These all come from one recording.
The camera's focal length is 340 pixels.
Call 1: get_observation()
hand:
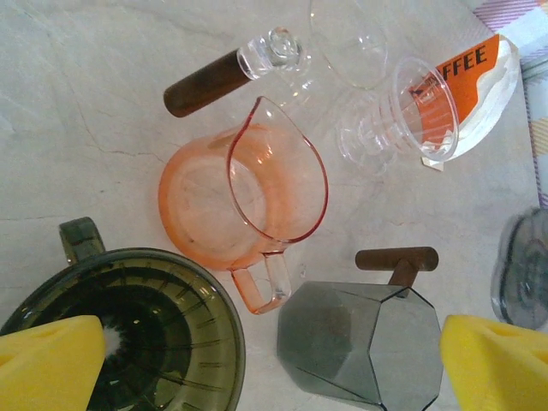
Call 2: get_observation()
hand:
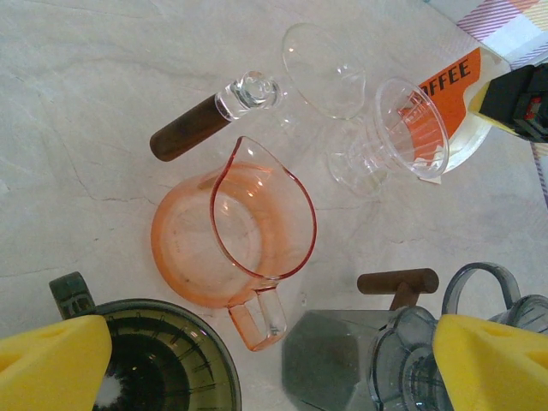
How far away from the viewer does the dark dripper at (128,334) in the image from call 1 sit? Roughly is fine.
20 cm
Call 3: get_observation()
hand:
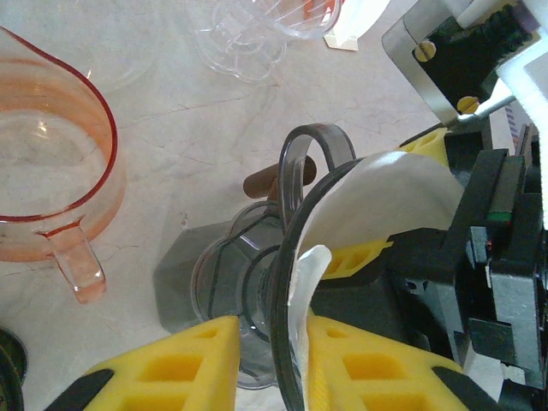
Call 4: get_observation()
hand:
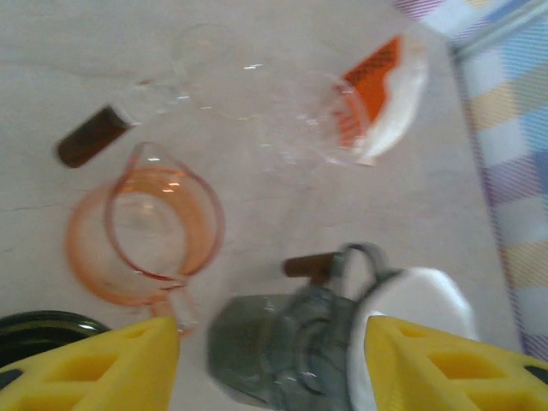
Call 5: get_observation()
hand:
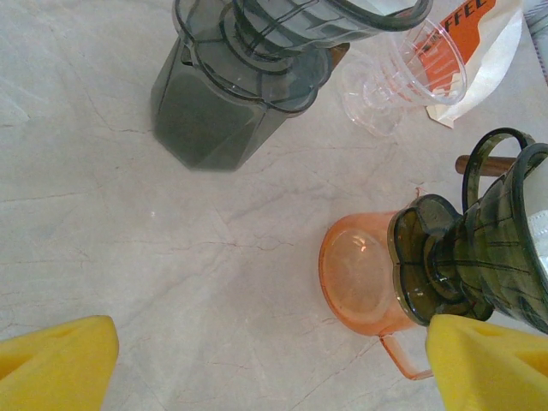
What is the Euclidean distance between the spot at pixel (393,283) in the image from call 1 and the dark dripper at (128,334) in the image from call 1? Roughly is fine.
19 cm
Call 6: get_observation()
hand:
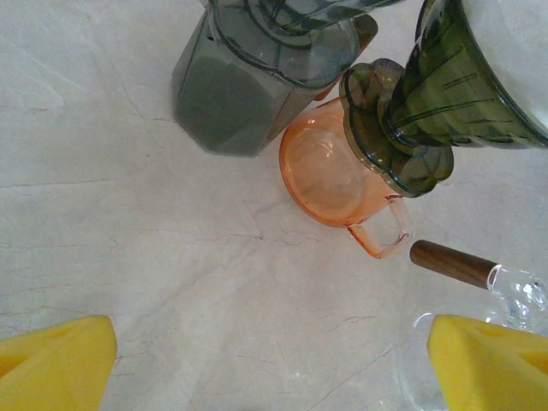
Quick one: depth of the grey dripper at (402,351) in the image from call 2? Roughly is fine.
21 cm
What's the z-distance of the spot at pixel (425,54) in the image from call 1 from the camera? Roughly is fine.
51 cm
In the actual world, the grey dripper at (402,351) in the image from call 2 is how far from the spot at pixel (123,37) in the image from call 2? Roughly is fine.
32 cm
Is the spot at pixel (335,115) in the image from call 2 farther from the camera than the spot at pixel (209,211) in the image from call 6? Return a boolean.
true
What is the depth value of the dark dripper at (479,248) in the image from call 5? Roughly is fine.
17 cm
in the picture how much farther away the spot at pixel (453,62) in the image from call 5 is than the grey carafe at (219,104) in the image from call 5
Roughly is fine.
16 cm
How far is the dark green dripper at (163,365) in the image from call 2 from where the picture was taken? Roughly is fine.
19 cm
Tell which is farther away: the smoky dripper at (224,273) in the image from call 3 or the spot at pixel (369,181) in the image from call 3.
the smoky dripper at (224,273) in the image from call 3
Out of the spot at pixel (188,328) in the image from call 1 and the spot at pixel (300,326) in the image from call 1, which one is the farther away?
the spot at pixel (300,326) in the image from call 1
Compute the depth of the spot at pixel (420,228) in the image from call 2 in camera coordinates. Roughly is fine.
42 cm
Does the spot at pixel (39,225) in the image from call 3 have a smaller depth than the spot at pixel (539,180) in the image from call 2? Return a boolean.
true
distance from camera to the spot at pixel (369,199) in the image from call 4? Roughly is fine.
47 cm
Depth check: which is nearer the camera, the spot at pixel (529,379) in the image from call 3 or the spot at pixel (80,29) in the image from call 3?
the spot at pixel (529,379) in the image from call 3
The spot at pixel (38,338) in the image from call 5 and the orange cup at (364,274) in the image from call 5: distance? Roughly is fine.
26 cm
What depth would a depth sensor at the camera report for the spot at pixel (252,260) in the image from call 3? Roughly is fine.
17 cm
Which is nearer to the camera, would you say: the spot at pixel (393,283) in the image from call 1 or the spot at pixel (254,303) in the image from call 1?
the spot at pixel (254,303) in the image from call 1
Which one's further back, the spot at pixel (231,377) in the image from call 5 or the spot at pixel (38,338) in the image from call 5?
the spot at pixel (231,377) in the image from call 5
